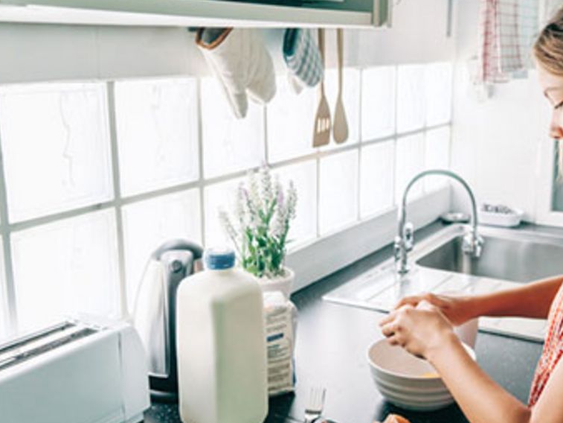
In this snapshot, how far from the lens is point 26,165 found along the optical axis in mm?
1235

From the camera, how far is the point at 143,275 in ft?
4.18

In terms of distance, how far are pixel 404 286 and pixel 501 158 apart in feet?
2.88

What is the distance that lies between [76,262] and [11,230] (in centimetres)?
17

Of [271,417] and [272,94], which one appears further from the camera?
[272,94]

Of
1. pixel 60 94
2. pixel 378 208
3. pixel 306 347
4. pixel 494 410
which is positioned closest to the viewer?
pixel 494 410

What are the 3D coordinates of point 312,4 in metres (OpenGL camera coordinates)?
(0.04, 0.29, -1.04)

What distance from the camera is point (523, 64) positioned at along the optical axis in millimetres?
2324

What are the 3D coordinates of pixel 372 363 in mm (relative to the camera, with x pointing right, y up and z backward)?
(155, -259, -1245)

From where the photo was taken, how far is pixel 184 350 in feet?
3.69

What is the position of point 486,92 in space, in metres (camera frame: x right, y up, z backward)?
(0.73, 0.42, -2.58)

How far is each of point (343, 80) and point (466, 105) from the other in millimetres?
773

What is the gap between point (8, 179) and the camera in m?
1.20

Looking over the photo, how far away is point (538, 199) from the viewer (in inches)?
101

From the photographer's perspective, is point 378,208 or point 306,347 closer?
point 306,347

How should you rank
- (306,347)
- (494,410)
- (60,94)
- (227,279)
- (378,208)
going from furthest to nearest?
(378,208)
(306,347)
(60,94)
(227,279)
(494,410)

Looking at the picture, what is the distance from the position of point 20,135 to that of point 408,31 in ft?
4.60

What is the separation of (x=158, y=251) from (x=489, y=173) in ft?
5.59

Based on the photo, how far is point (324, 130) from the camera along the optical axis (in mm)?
1880

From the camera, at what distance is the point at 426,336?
0.96 m

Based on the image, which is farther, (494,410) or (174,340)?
(174,340)

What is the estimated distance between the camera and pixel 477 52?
2.49 metres

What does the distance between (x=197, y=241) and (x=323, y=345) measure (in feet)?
1.13
